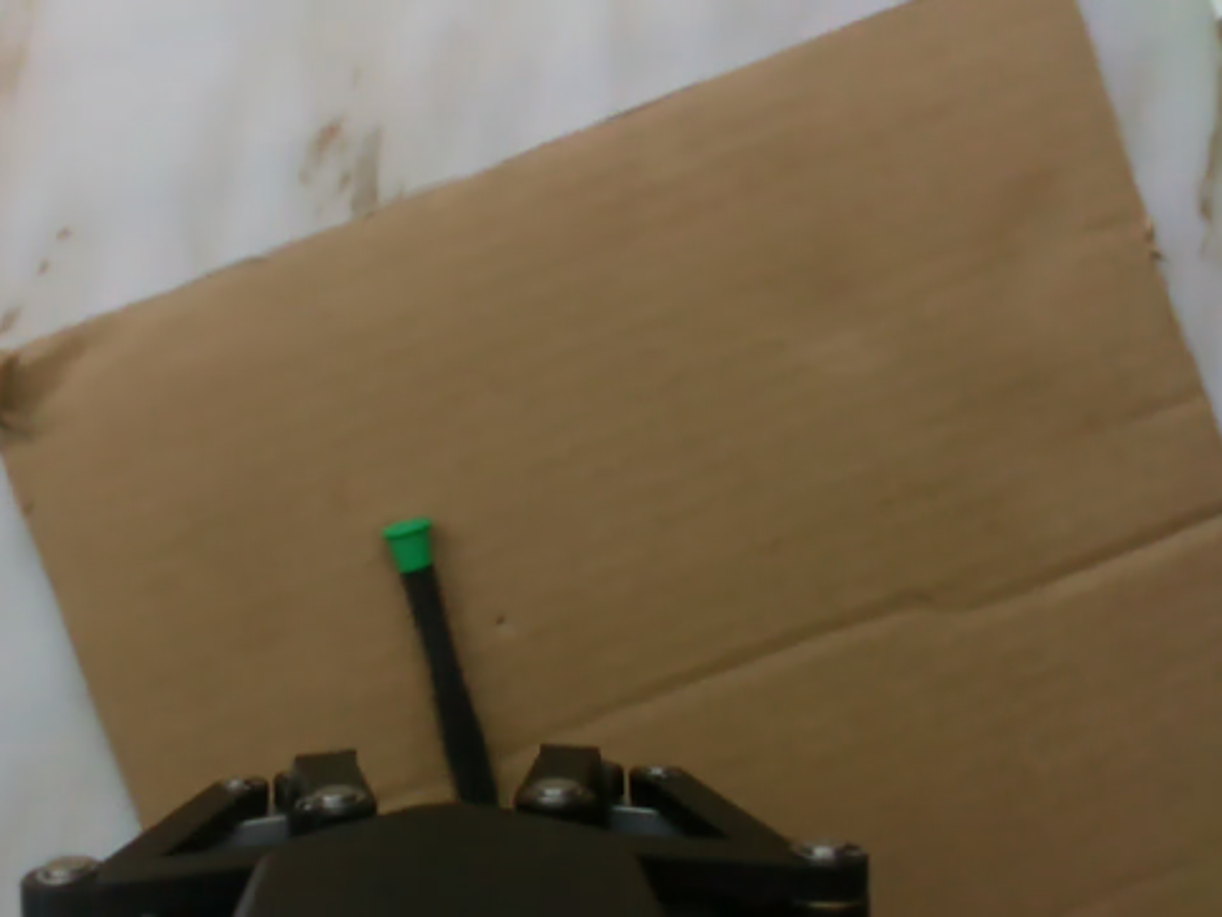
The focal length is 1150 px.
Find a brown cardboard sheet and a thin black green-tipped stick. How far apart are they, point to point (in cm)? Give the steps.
Brown cardboard sheet: at (754, 365), depth ≈ 29.3 cm
Thin black green-tipped stick: at (411, 533), depth ≈ 28.7 cm
Offset in the image plane ≈ 9.7 cm
Depth offset = 29.3 - 28.7 = 0.6 cm
Straight-line distance = sqrt(offset in the image plane^2 + depth offset^2) = sqrt(9.7^2 + 0.6^2) = 9.7 cm
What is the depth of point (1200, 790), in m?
0.29
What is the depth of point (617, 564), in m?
0.29
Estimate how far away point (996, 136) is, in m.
0.29
